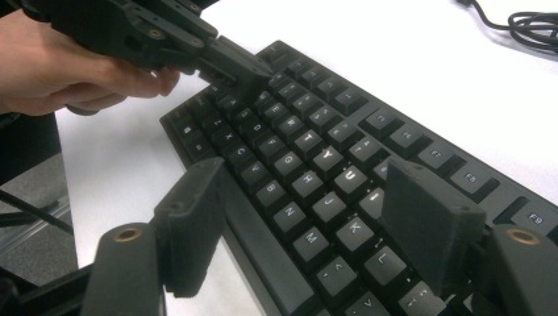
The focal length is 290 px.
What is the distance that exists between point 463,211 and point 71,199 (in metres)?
0.268

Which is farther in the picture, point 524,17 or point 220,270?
point 524,17

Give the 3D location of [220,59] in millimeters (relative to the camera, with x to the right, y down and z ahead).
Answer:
(-34, -59, 170)

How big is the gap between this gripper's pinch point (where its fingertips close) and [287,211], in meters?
0.045

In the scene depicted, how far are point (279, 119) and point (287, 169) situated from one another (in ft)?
0.144

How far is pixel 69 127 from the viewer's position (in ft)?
0.965

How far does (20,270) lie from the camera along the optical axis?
101.5 centimetres

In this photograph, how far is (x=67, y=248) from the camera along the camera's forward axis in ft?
3.347

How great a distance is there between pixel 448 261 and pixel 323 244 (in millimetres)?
71

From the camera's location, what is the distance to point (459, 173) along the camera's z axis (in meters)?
0.138

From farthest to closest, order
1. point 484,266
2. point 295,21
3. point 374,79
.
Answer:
point 295,21
point 374,79
point 484,266

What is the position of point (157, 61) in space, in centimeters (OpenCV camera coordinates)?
(-6.6, -5.3, 15.5)

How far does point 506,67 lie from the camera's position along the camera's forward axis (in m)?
0.198

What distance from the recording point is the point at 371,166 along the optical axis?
157 mm

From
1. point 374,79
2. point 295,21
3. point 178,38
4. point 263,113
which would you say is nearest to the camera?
point 178,38

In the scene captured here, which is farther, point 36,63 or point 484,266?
point 36,63

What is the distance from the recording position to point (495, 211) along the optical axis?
12.7cm

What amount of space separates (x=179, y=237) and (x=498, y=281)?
0.227 ft

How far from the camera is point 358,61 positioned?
0.242m

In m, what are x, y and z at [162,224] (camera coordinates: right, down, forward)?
(-0.028, 0.016, 0.069)

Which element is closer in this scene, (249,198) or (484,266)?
(484,266)

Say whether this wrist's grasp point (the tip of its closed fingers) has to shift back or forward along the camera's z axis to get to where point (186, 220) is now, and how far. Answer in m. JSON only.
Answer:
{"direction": "back", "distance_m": 0.045}

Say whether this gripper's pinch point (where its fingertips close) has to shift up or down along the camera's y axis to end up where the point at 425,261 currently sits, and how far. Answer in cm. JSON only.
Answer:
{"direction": "down", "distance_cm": 2.0}

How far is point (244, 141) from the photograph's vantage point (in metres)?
0.199

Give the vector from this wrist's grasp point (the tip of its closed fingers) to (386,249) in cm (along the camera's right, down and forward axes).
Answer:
(3.9, 3.2, 1.5)

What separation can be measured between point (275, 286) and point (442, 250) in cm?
8.4

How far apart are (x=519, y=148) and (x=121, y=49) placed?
22.7 cm
